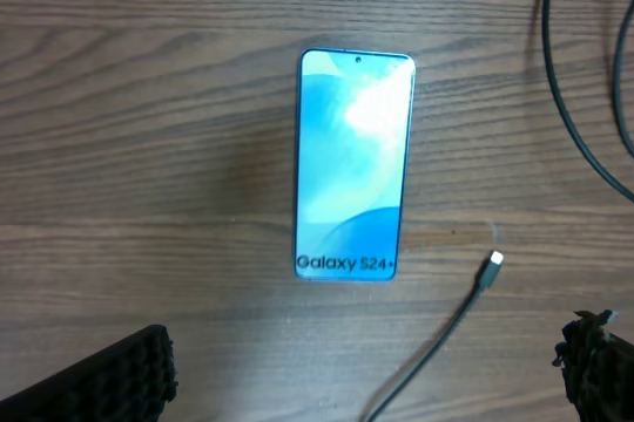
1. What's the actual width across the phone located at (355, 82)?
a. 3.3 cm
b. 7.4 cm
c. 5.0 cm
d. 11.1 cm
b
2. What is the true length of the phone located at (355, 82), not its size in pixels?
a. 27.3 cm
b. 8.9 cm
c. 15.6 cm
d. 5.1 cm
c
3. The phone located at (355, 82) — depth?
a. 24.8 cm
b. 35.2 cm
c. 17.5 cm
a
